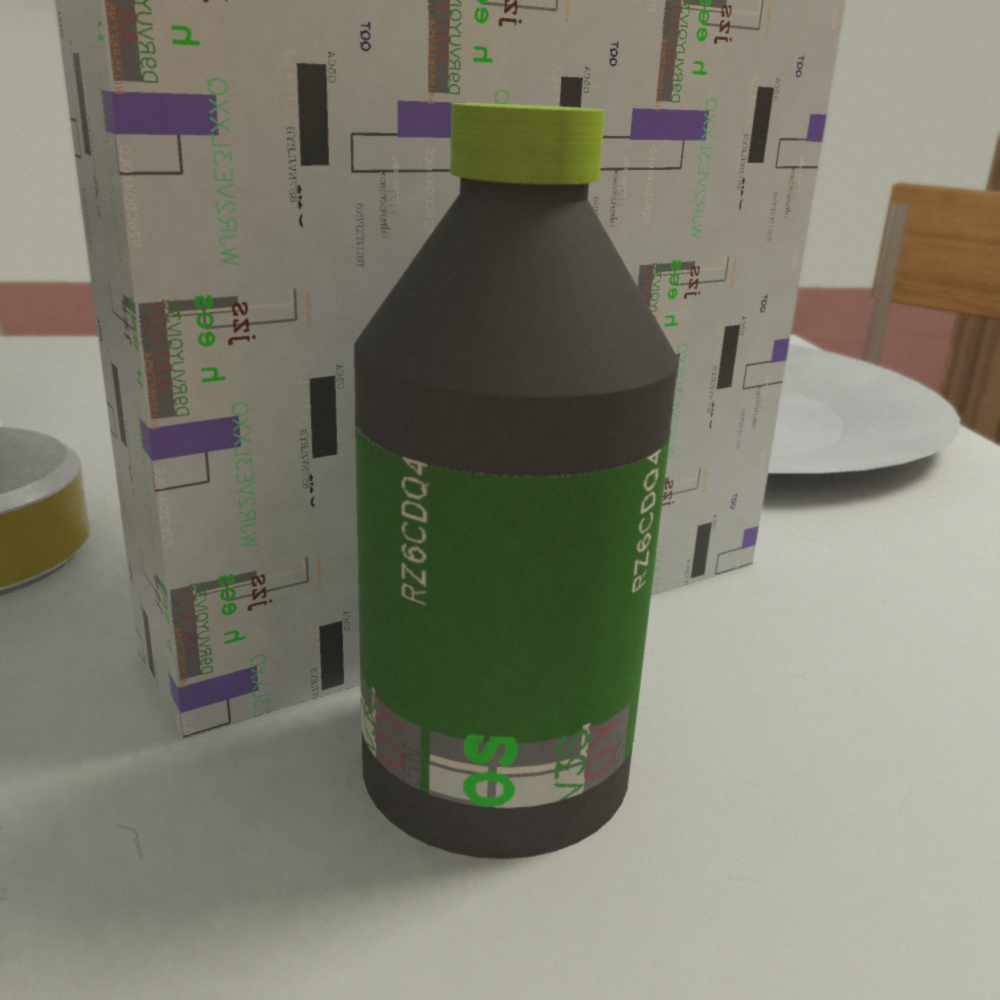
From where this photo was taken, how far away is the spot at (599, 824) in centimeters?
Approx. 22.8 cm.
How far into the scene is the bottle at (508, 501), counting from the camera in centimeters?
Approx. 18.3 cm.
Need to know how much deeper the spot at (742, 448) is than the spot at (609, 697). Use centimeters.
Approx. 12.0 cm.
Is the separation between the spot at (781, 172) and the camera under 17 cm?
No.
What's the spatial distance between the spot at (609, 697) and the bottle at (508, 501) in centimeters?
Approx. 5.7 cm.
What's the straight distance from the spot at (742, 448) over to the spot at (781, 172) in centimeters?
Approx. 9.1 cm.
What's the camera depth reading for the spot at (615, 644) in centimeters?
Approx. 20.6 cm.
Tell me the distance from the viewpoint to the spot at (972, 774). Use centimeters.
Approx. 25.3 cm.
